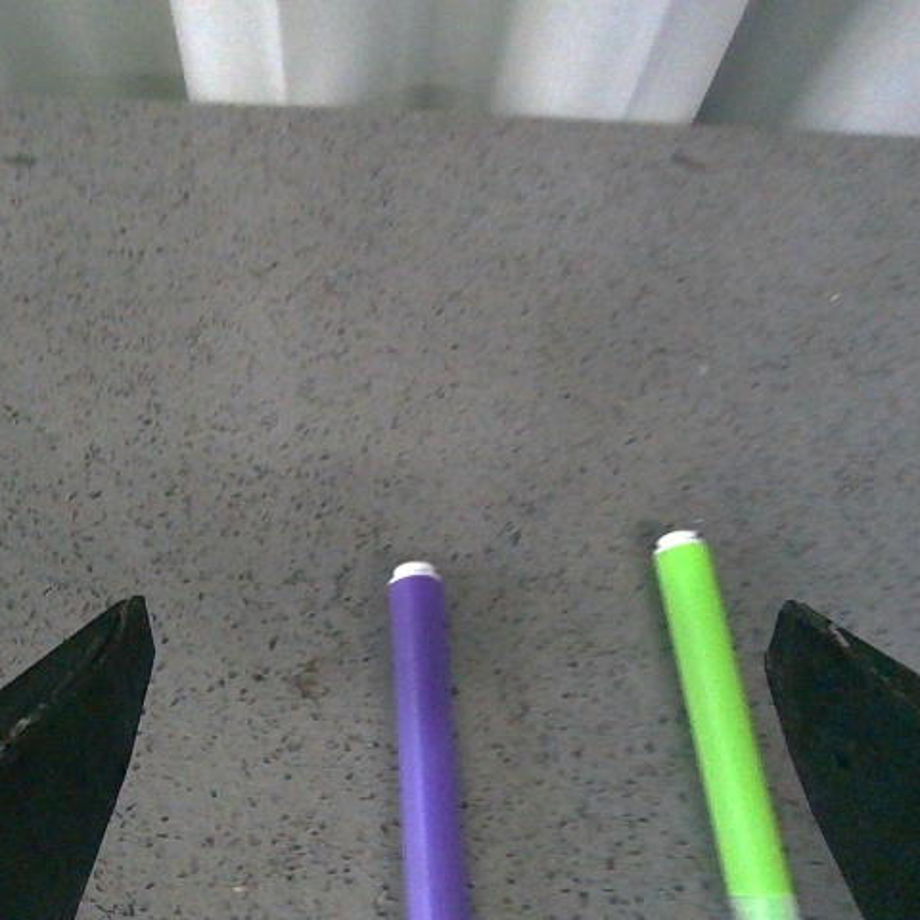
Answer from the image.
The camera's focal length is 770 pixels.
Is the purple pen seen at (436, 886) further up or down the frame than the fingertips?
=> down
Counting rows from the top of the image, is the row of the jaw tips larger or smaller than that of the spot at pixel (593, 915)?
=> smaller
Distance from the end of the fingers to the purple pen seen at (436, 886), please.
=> 0.114 metres
